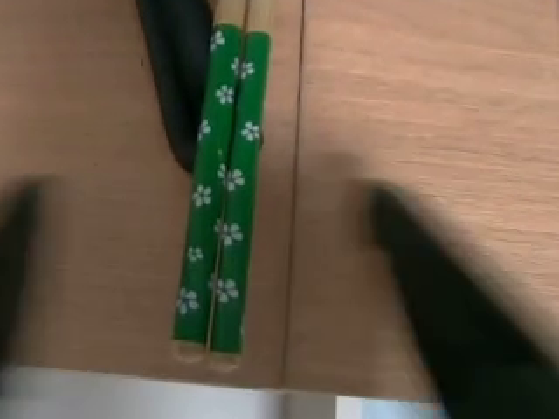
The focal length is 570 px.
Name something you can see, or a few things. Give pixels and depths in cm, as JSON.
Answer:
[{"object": "black utensil", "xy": [159, 51], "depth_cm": 13.1}]

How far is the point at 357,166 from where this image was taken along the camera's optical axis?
0.479ft

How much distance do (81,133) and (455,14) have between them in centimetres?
10.0

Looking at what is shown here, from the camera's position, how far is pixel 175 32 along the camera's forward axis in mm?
131

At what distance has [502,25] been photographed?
16.1 cm

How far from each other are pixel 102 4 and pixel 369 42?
0.07m

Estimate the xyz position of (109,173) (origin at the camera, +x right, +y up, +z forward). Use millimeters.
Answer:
(-40, 9, 131)

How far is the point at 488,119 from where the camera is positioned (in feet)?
0.51

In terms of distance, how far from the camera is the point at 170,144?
0.13m

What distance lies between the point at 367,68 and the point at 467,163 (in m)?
0.03

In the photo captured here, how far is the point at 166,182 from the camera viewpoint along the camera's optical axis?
0.437 ft

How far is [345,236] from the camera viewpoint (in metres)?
0.14

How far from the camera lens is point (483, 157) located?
154 mm

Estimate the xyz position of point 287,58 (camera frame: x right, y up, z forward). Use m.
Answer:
(0.001, 0.037, 0.144)

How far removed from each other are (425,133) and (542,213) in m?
0.04
